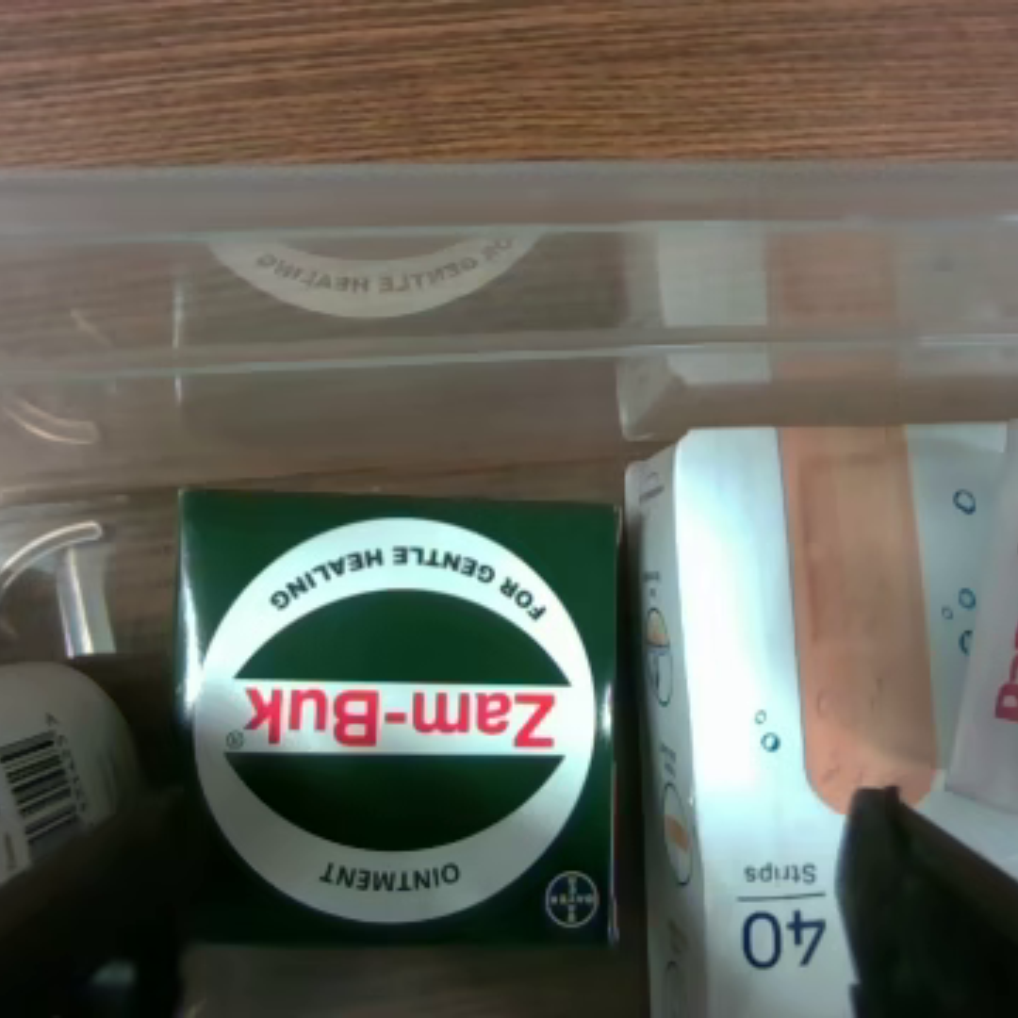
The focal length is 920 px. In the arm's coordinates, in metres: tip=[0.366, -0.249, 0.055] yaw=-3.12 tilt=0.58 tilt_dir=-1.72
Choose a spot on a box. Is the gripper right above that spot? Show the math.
Box: at (394, 620)
Where the gripper would land: (492, 780)
Offset right in the image ≈ -0.014 m
Offset up in the image ≈ 0.022 m
Image right, in the arm's axes = (cos(yaw), sin(yaw)) = (cos(-3.12), sin(-3.12)) = (-1.000, -0.022)
Image up, in the arm's axes = (-sin(yaw), cos(yaw)) = (0.022, -1.000)
Move = offset right × image right + offset up × image up = -0.014 × (-1.000, -0.022) + 0.022 × (0.022, -1.000) = (0.014, -0.022) m
Goal = tip + move = (0.366, -0.249) + (0.014, -0.022) = (0.380, -0.271) m
Distance to move = √(0.014² + (-0.022)²) = 0.026 m
Lined up (within 0.02 m)? 0.026 ≥ 0.02, so no
